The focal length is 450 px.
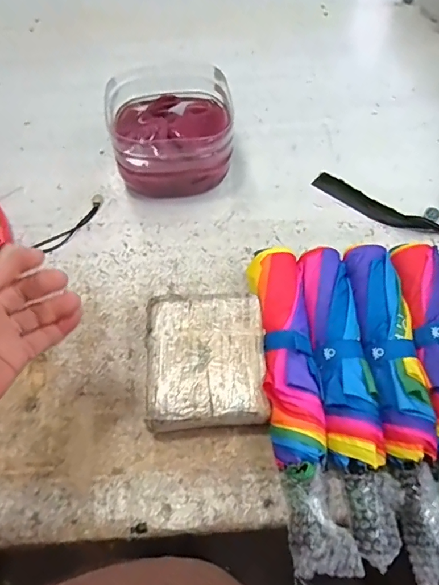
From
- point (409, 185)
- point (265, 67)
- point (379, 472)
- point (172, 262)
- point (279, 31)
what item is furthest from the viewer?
point (279, 31)

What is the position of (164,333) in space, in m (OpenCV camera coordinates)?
(-0.057, 0.043, 0.464)

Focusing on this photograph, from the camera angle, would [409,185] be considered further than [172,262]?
Yes

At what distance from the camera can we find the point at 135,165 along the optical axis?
0.550 meters

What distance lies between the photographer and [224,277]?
547 millimetres

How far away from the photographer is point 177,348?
0.456 metres

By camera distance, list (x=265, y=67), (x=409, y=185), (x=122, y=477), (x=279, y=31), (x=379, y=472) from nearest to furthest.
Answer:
(x=379, y=472), (x=122, y=477), (x=409, y=185), (x=265, y=67), (x=279, y=31)

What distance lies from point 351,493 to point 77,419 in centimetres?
28.2

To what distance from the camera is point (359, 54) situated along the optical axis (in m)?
0.749

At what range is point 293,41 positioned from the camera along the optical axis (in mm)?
770

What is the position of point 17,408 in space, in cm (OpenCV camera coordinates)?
(-21.5, 12.4, 47.4)

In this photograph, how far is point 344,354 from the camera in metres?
0.448

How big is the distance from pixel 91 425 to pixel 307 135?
49.2 cm

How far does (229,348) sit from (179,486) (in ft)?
0.476

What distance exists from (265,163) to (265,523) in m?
0.453

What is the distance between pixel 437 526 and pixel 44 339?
1.190 feet

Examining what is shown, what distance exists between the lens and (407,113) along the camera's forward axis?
683 millimetres

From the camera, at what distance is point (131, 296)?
0.537 m

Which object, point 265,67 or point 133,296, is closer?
point 133,296

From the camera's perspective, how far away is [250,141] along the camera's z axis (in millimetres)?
644

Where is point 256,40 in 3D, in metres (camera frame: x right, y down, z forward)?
(0.064, -0.436, 0.768)

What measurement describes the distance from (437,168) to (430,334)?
0.961 feet
